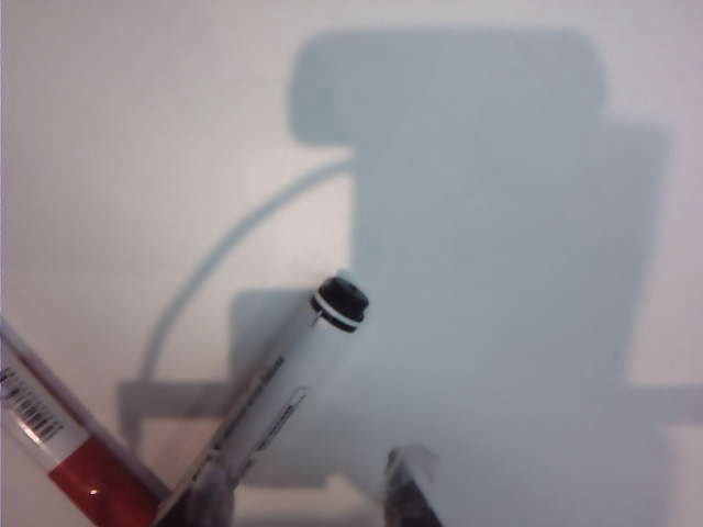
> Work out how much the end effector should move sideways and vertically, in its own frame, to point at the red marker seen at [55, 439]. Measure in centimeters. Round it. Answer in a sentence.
To line the gripper up with the red marker seen at [55, 439] in its own frame, it should move 8 cm left and 4 cm down.
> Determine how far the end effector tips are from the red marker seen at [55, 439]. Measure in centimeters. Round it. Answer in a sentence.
The red marker seen at [55, 439] lies roughly 10 cm from the fingertips.
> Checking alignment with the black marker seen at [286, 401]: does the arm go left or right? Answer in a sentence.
To reach the black marker seen at [286, 401], the hand has to go left.
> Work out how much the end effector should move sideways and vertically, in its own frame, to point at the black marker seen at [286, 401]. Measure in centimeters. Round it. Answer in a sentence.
To center the black marker seen at [286, 401] on the tool axis, the gripper moves 1 cm left and 3 cm down.
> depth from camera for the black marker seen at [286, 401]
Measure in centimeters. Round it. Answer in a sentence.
Along the camera's viewing axis, the black marker seen at [286, 401] is 14 cm out.
